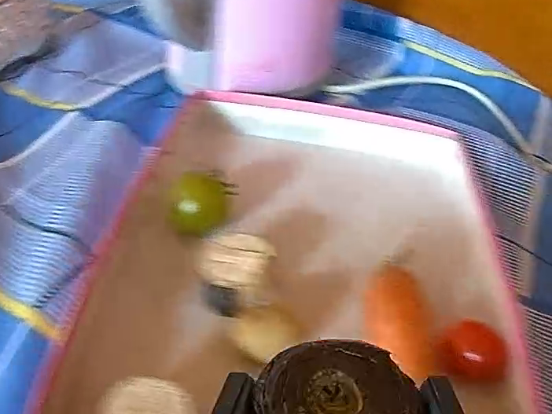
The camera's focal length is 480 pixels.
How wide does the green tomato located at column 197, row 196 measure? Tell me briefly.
About 31 millimetres.

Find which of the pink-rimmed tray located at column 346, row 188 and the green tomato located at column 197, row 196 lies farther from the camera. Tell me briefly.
The more distant is the pink-rimmed tray.

